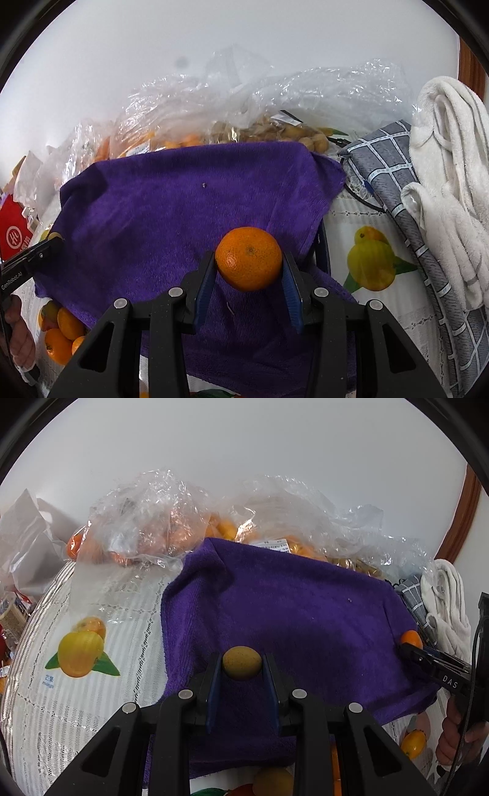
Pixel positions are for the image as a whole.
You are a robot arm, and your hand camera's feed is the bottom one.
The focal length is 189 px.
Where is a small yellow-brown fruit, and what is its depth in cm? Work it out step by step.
Position in the image: (242, 663)
Edges: (242, 646), (242, 679)
Size in the image = 679 - 646 = 33 px
True size ≈ 2.1 cm
Distance = focal length * true size / size in the image = 189 * 2.1 / 33 = 12.0 cm
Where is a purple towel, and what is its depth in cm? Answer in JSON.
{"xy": [306, 612], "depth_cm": 20.9}
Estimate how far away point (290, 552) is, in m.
0.25
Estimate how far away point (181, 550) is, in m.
0.20
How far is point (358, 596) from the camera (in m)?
0.26
